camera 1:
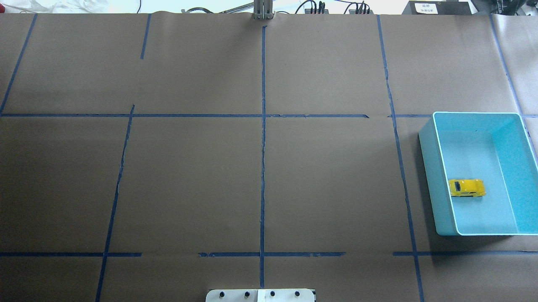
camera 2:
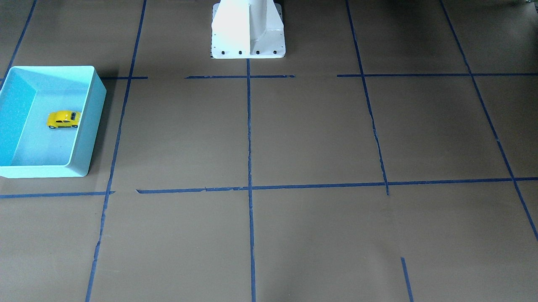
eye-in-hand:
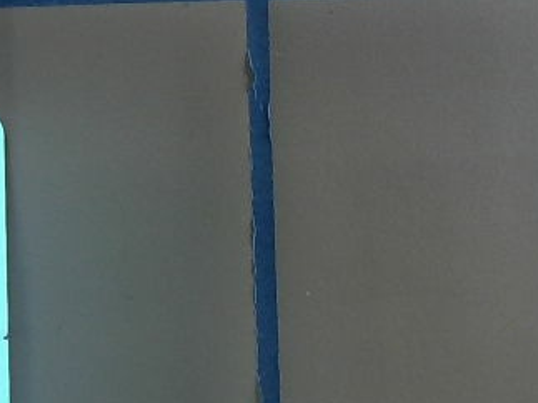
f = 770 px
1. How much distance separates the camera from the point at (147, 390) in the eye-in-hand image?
36.3 cm from the camera.
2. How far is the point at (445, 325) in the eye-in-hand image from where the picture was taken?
It's 35.4 cm away.
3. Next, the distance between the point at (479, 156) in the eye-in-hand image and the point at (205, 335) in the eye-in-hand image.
The distance is about 15.3 cm.
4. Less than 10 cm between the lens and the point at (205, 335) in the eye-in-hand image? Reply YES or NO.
NO
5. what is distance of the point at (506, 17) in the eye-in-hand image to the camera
Depth: 35.6 cm.
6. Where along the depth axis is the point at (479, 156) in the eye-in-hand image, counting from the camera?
Approximately 35.5 cm.
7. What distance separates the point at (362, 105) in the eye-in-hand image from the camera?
The depth is 36.0 cm.
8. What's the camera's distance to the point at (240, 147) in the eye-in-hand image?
About 36.3 cm.
